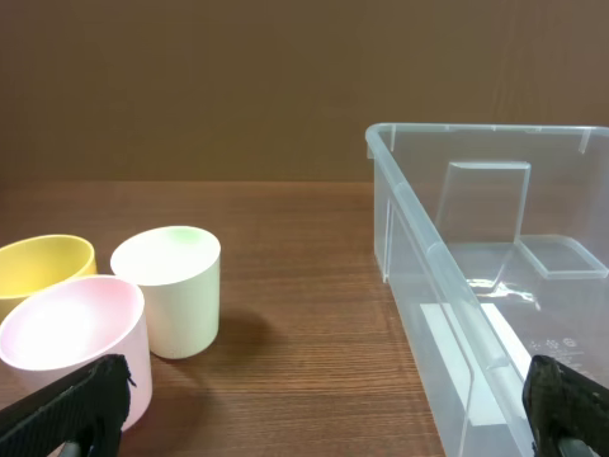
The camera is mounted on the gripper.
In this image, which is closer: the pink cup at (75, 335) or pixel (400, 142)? pink cup at (75, 335)
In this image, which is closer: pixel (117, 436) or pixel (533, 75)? pixel (117, 436)
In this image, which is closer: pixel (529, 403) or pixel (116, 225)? pixel (529, 403)
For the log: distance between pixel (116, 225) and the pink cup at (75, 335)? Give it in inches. 9.9
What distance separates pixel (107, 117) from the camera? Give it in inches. 22.7
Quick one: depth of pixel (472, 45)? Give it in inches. 20.8
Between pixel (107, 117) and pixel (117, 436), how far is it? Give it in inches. 22.5
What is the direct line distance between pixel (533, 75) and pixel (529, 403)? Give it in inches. 23.0
